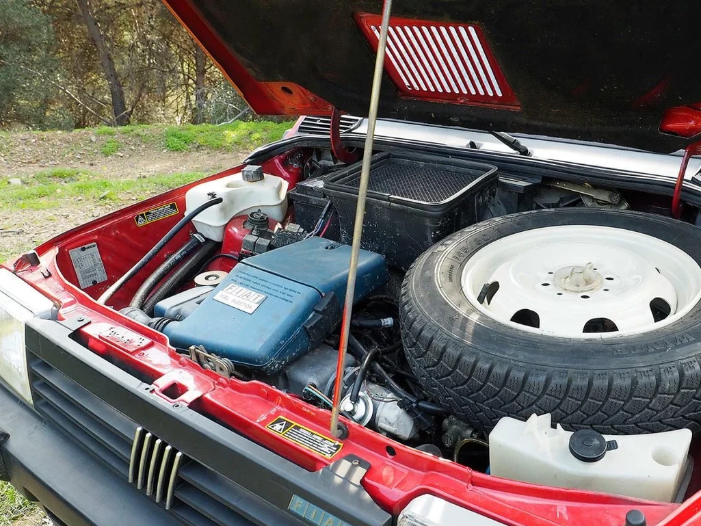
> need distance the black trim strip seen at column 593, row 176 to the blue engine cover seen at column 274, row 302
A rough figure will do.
0.6 metres.
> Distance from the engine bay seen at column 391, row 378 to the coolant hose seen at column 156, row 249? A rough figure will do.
0.6 metres.
